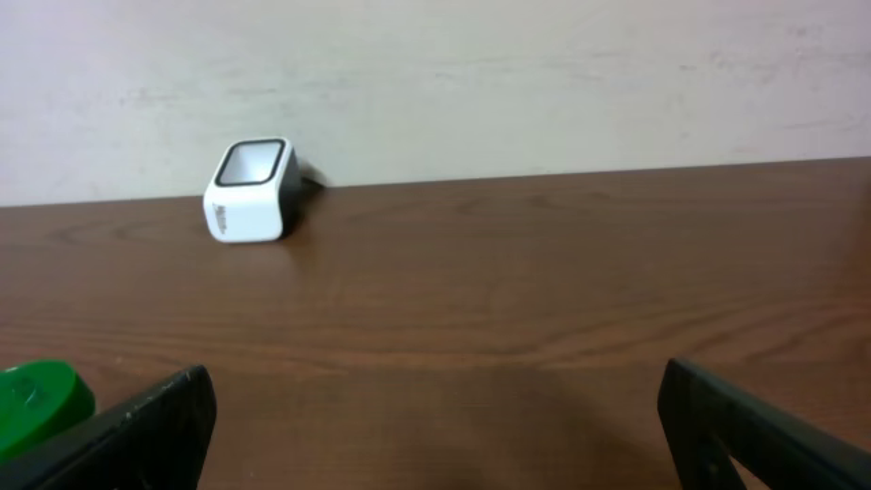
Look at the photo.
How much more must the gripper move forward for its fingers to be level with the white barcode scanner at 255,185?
About 39.4 cm along the axis.

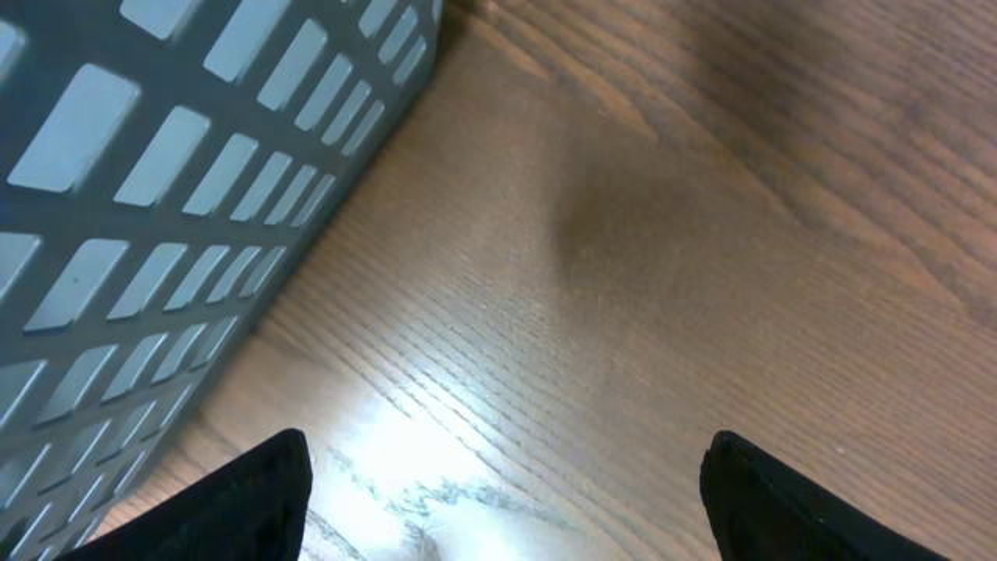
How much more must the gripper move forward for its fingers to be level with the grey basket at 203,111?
About 5.4 cm along the axis.

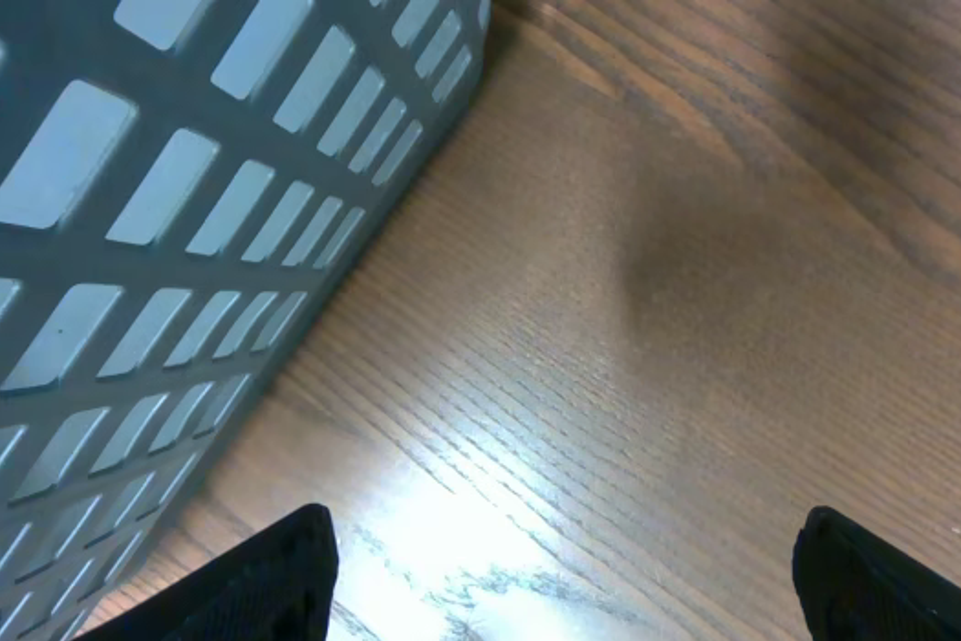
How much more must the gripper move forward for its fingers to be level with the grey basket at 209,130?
About 5.4 cm along the axis.

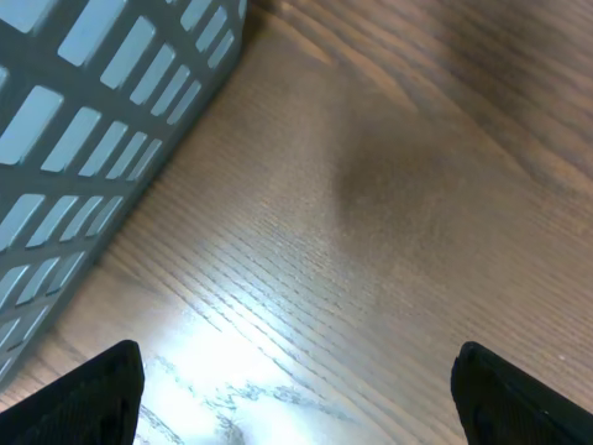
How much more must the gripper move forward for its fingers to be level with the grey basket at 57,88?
About 5.4 cm along the axis.

